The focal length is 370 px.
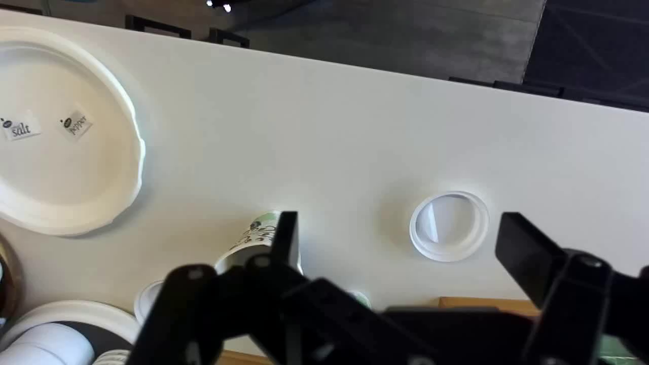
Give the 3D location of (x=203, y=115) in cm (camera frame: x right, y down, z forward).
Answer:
(-13.6, -7.5, 41.1)

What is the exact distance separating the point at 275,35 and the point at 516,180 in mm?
1030

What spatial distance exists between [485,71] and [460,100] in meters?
1.004

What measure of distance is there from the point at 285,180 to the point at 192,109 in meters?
0.128

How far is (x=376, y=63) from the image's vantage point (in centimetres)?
127.3

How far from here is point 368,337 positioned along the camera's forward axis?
76 mm

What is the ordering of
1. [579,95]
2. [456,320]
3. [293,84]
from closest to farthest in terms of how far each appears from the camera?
1. [456,320]
2. [293,84]
3. [579,95]

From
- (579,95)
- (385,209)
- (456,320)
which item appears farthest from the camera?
(579,95)

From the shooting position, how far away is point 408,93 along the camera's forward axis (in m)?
0.404

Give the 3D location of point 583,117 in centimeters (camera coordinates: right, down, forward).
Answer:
(28.6, -7.4, 41.4)

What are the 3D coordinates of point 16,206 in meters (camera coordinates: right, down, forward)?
(-0.364, 0.026, 0.437)

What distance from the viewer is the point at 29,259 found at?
18.40 inches

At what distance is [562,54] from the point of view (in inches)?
49.22

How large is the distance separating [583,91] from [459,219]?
1.159 metres

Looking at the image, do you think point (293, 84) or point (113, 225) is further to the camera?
point (113, 225)

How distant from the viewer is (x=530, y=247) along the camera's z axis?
134 mm

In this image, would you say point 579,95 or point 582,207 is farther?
point 579,95

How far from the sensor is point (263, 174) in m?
0.432

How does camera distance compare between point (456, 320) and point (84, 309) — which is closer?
point (456, 320)

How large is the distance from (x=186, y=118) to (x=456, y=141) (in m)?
0.303

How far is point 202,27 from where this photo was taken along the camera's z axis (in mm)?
1236

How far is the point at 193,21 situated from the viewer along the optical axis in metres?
1.230

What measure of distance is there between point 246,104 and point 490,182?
0.964 feet
